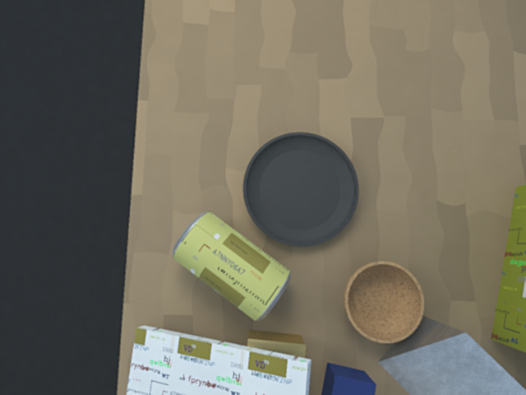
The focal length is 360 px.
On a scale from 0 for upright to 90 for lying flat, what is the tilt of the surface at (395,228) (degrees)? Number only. 90
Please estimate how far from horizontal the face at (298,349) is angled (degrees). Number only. 0
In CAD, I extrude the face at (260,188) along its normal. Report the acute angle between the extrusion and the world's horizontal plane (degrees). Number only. 84
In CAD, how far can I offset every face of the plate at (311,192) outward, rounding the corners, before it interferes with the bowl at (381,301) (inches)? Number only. 2
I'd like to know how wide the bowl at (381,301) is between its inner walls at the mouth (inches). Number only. 3
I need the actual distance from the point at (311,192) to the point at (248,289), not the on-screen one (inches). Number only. 6
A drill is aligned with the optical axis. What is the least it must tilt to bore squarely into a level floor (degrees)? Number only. 8
